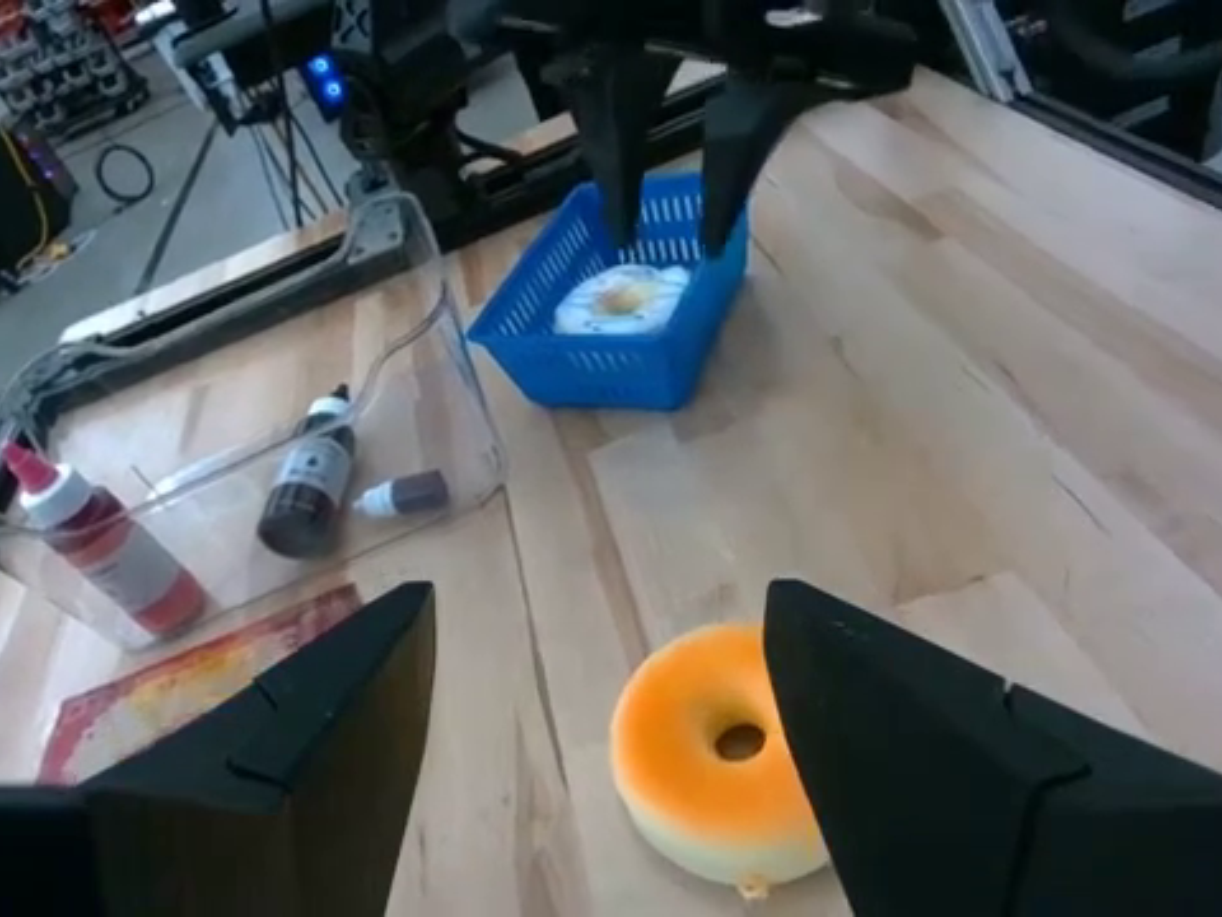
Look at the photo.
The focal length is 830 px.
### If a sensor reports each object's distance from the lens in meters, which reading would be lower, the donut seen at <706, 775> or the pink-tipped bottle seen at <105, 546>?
the donut

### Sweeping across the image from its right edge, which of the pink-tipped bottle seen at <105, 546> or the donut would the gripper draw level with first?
the donut

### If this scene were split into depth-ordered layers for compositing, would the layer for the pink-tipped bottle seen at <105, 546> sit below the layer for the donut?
yes

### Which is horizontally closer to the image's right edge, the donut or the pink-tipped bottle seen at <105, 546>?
the donut

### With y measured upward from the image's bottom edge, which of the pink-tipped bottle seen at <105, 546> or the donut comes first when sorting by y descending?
the pink-tipped bottle

